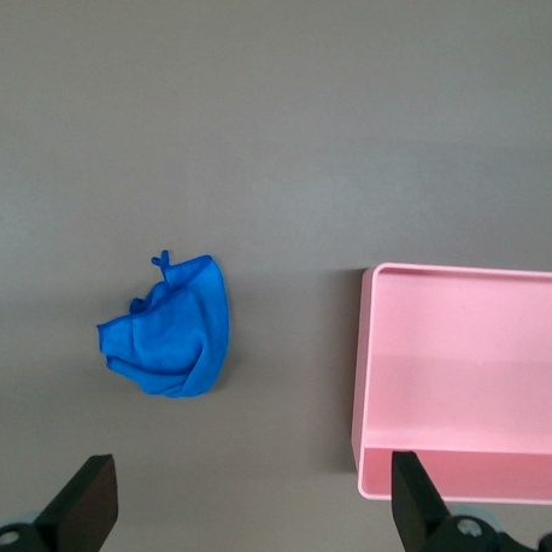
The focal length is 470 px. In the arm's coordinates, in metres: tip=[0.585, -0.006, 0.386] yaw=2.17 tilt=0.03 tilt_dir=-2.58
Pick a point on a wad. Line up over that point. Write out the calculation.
Wad: at (171, 330)
Spot straight below the gripper: (272, 311)
Offset right in the image ≈ -0.111 m
Offset up in the image ≈ -0.015 m
Image right, in the arm's axes = (cos(yaw), sin(yaw)) = (cos(2.17), sin(2.17)) = (-0.564, 0.826)
Image up, in the arm's axes = (-sin(yaw), cos(yaw)) = (-0.826, -0.564)
Move = offset right × image right + offset up × image up = -0.111 × (-0.564, 0.826) + (-0.015) × (-0.826, -0.564) = (0.075, -0.083) m
Target = tip + move = (0.585, -0.006) + (0.075, -0.083) = (0.660, -0.089) m
Length of the move = √(0.075² + (-0.083)²) = 0.112 m
Lined up before the move (within 0.02 m)? 0.112 ≥ 0.02, so no
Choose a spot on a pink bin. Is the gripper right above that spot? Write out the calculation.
Pink bin: at (359, 398)
Spot straight below the gripper: (272, 311)
Offset right in the image ≈ 0.097 m
Offset up in the image ≈ -0.092 m
Image right, in the arm's axes = (cos(yaw), sin(yaw)) = (cos(2.17), sin(2.17)) = (-0.564, 0.826)
Image up, in the arm's axes = (-sin(yaw), cos(yaw)) = (-0.826, -0.564)
Move = offset right × image right + offset up × image up = 0.097 × (-0.564, 0.826) + (-0.092) × (-0.826, -0.564) = (0.021, 0.132) m
Target = tip + move = (0.585, -0.006) + (0.021, 0.132) = (0.606, 0.126) m
Length of the move = √(0.021² + 0.132²) = 0.134 m
Lined up (within 0.02 m)? 0.134 ≥ 0.02, so no
